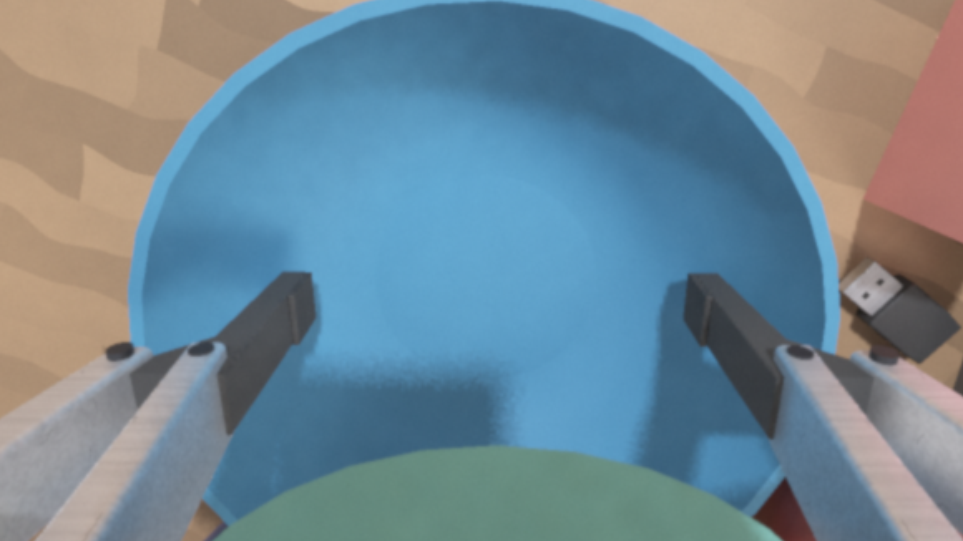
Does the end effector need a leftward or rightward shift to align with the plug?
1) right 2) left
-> 1) right
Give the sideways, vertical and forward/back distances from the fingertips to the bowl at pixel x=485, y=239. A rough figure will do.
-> Left: 0 cm, up: 1 cm, forward: 2 cm
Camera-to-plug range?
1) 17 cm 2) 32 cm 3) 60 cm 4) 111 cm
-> 1) 17 cm
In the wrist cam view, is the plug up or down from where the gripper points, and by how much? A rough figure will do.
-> Down: 1 cm
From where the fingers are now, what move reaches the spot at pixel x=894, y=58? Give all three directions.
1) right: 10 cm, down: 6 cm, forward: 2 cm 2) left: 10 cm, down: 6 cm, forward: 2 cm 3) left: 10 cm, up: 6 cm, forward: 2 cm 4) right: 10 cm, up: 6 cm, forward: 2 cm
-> 4) right: 10 cm, up: 6 cm, forward: 2 cm
